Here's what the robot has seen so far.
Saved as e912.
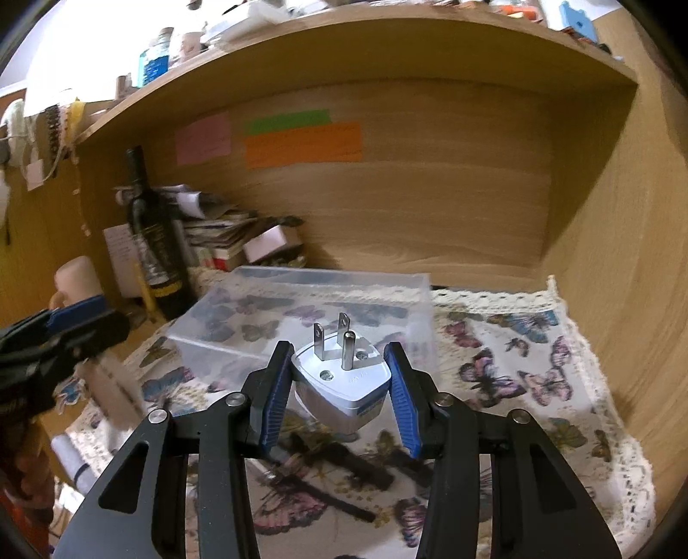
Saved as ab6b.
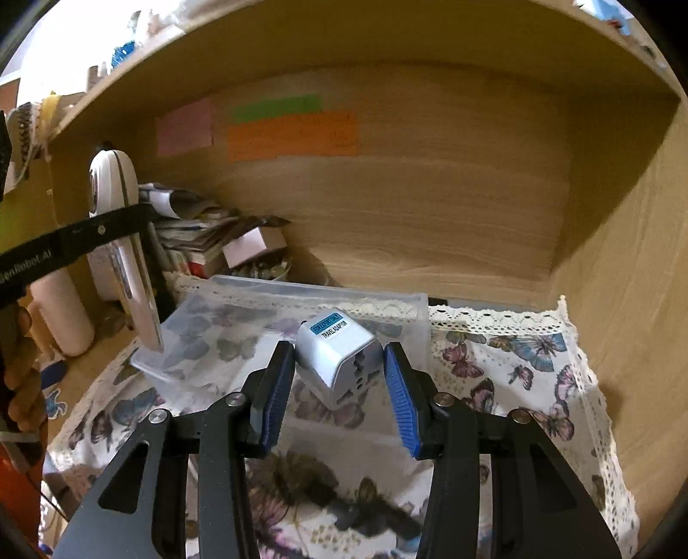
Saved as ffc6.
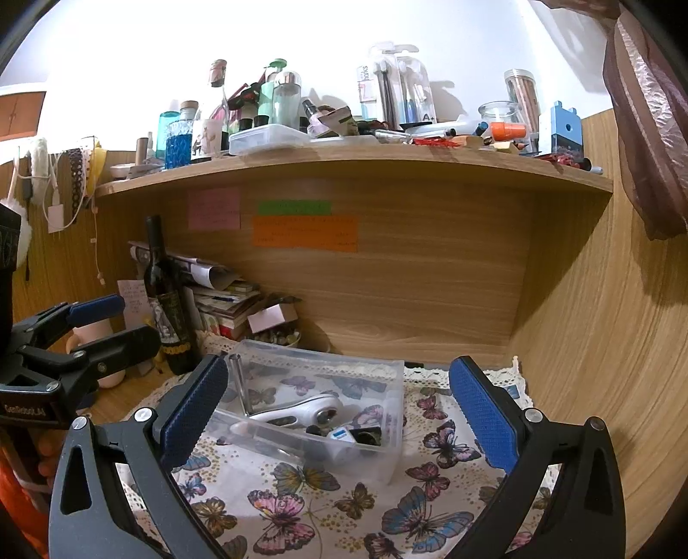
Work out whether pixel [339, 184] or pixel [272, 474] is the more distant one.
pixel [339, 184]
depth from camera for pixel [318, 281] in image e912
roughly 350 mm
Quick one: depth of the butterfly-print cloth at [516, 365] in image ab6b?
roughly 255 mm
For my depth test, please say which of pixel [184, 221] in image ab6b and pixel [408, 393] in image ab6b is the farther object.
pixel [184, 221] in image ab6b
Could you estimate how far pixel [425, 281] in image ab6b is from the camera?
roughly 397 mm
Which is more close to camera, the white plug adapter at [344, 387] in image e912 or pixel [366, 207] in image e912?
the white plug adapter at [344, 387] in image e912
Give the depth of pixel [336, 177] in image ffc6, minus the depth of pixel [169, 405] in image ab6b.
207 mm
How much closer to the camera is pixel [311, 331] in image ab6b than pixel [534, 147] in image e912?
169 mm
